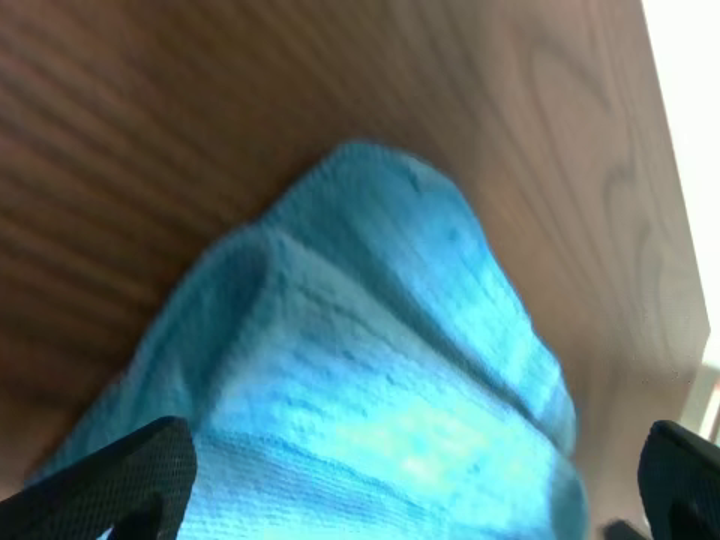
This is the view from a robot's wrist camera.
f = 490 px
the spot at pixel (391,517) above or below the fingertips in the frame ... below
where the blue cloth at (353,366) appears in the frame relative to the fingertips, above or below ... above
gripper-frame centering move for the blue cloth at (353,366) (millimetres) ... 17 to the left, 20 down
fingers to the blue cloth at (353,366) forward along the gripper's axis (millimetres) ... 51
